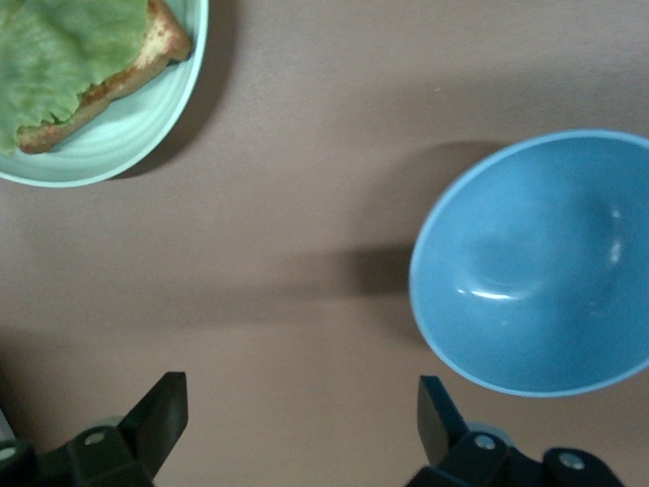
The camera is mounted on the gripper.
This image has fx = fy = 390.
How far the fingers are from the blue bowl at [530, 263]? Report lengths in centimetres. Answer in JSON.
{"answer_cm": 15.8}
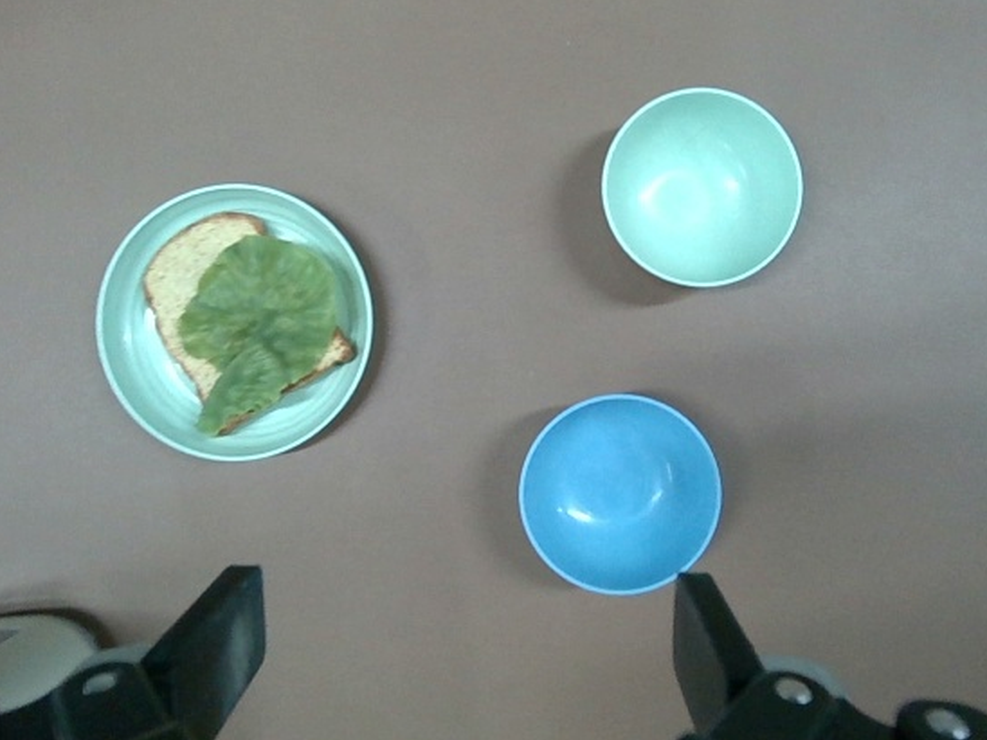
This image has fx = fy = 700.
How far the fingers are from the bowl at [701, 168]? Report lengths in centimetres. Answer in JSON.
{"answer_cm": 41.8}
